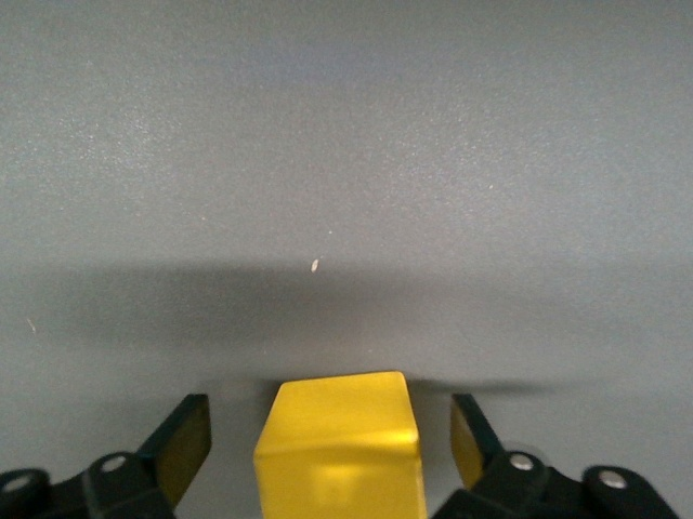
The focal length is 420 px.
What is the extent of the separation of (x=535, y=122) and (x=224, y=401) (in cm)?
16.7

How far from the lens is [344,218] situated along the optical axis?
16.4 centimetres

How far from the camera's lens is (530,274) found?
16.7 cm

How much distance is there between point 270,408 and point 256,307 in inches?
1.69

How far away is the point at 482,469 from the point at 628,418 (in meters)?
0.103

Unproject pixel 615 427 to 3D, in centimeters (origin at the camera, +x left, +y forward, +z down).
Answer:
(-11.2, 17.5, 7.0)

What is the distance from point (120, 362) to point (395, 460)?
119mm

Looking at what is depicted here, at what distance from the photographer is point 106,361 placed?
6.73 inches

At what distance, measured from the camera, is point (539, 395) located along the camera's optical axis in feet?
0.567

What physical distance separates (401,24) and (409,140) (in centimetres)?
4.3

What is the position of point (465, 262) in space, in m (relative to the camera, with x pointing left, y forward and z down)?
(-0.046, 0.166, 0.000)

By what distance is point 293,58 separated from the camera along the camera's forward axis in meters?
0.157

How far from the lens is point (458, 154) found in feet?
0.530

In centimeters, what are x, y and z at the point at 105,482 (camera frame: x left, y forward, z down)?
(5.7, 9.8, 5.2)

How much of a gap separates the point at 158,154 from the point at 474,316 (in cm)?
14.0

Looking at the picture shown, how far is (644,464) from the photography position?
177mm

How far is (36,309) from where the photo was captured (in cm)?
16.8

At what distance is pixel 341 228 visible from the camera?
165mm
